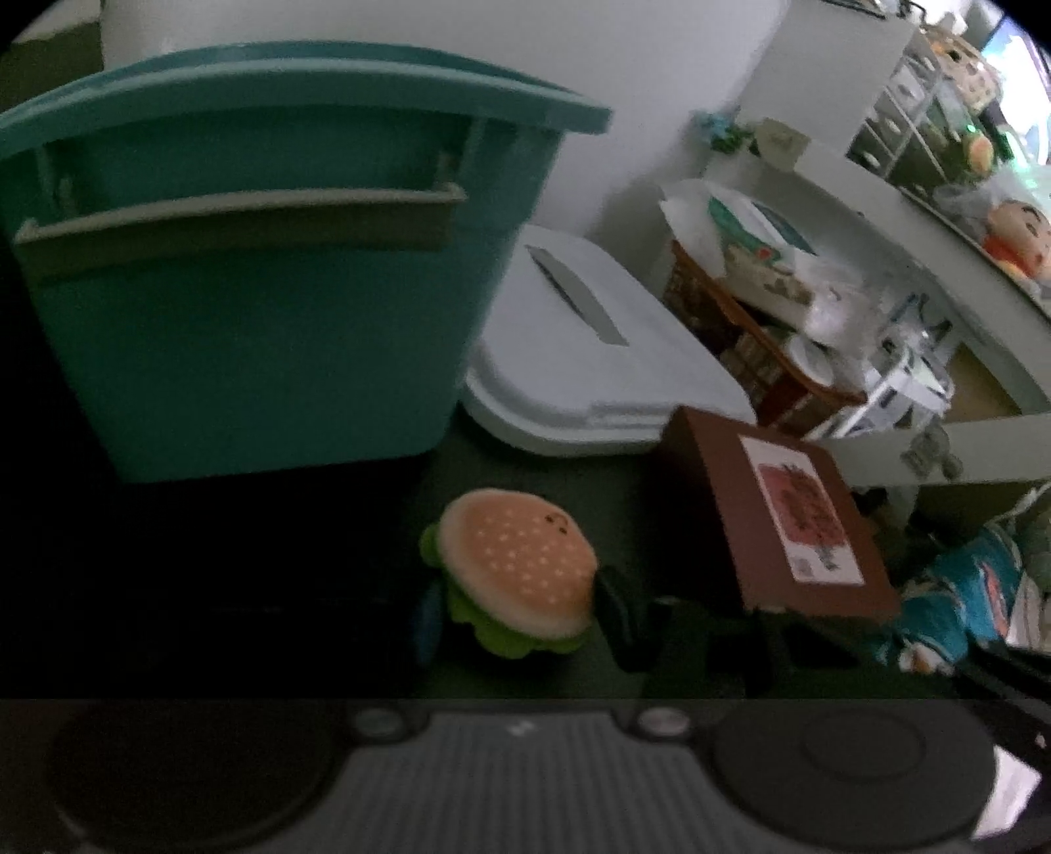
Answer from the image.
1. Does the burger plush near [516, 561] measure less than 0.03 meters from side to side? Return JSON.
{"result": false}
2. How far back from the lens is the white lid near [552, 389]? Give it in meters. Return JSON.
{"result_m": 0.222}
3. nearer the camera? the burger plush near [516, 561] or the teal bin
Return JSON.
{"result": "teal bin"}
